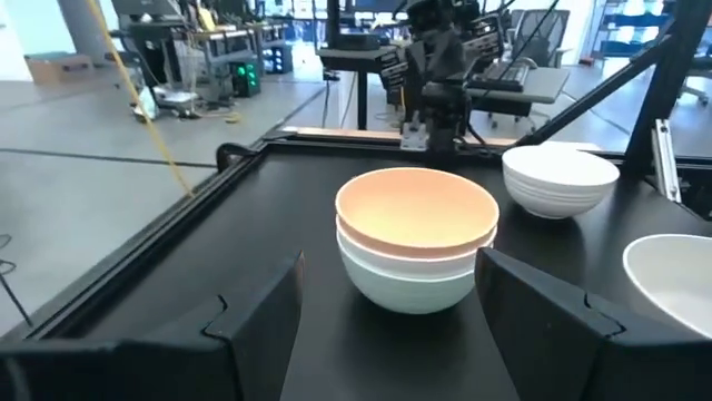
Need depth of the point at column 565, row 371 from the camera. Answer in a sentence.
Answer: It's 2.6 inches away.
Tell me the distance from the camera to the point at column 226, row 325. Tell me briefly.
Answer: Maybe 2.4 inches.
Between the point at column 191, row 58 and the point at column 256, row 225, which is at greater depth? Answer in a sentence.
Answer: That's the point at column 191, row 58.
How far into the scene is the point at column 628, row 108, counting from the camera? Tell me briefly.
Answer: Close to 128.7 inches.
